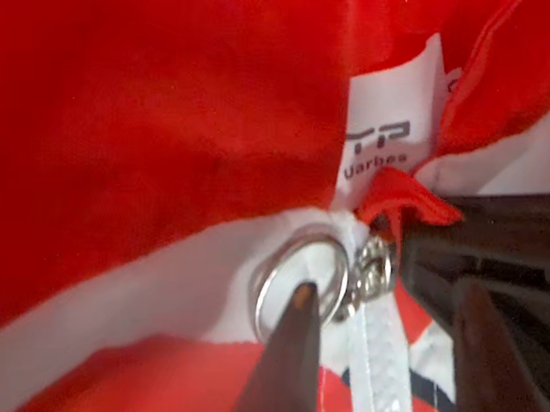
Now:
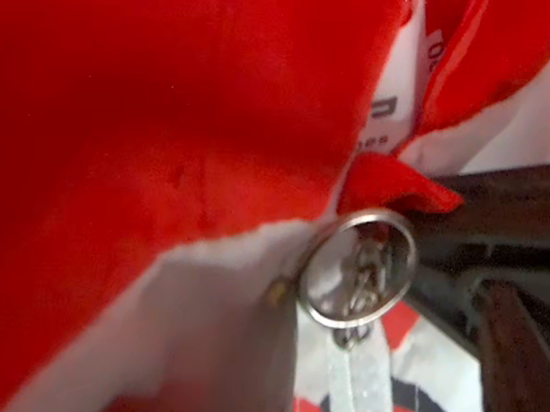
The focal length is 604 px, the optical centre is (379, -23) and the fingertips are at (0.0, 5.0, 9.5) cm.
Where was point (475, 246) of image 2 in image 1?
[468, 258]
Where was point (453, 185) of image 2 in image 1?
[456, 202]
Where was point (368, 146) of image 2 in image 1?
[388, 162]
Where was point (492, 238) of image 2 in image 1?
[480, 252]
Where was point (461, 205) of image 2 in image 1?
[459, 220]
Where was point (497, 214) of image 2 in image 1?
[486, 231]
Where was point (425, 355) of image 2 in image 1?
[442, 356]
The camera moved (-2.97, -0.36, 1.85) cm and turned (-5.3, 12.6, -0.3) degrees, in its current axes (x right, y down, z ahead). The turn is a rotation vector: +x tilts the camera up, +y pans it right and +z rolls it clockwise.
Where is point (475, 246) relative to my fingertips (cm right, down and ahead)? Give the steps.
Match in image 1: (468, 258)
Lens distortion: small
With the camera's turn undone = (468, 258) rotated by (5.3, -12.6, 0.3) degrees = (332, 191)
Parallax in x = 332 - 475 = -143 px
Pixels from centre = 332 - 379 = -47 px
Depth = (focal length * move right - pixels from centre * move ahead) / parallax = (604 * (-2.97) - (-47) * 1.85) / (-143) = (-1793.88 - (-86.95)) / (-143) = -1706.93 / (-143) = 11.9 cm
Right of the camera ~ 1.9 cm
Down from the camera ~ 5.0 cm
Offset = (right, down, depth) - fingertips = (1.9, 5.0, 11.9) - (0.0, 5.0, 9.5) = (1.9, 0.0, 2.4) cm
Is that point where the fingertips would close? no
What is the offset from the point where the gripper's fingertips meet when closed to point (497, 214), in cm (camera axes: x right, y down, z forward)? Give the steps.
Match in image 1: (486, 231)
Lens distortion: small
With the camera's turn undone = (486, 231) rotated by (5.3, -12.6, 0.3) degrees = (350, 165)
Parallax in x = 350 - 497 = -147 px
Pixels from centre = 350 - 379 = -29 px
Depth = (focal length * move right - pixels from centre * move ahead) / parallax = (604 * (-2.97) - (-29) * 1.85) / (-147) = (-1793.88 - (-53.65)) / (-147) = -1740.23 / (-147) = 11.8 cm
Right of the camera ~ 2.3 cm
Down from the camera ~ 4.3 cm
Offset = (right, down, depth) - fingertips = (2.3, 4.3, 11.8) - (0.0, 5.0, 9.5) = (2.3, -0.7, 2.3) cm
Is that point where the fingertips would close? no
